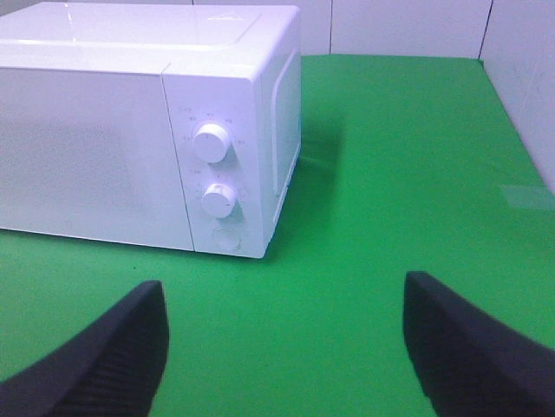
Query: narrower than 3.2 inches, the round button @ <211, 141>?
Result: yep
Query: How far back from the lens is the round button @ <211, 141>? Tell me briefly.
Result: Roughly 17.0 inches from the viewpoint.
